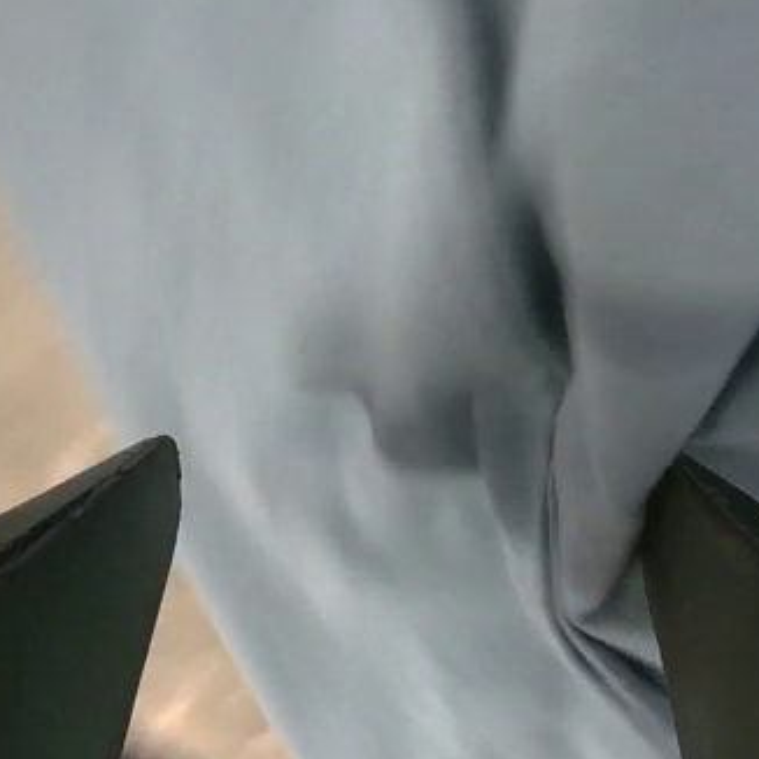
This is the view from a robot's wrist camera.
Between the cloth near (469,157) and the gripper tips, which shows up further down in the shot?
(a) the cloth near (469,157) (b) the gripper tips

b

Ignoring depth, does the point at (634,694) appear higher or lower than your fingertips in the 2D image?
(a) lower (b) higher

a

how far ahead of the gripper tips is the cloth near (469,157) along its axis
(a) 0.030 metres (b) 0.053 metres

a

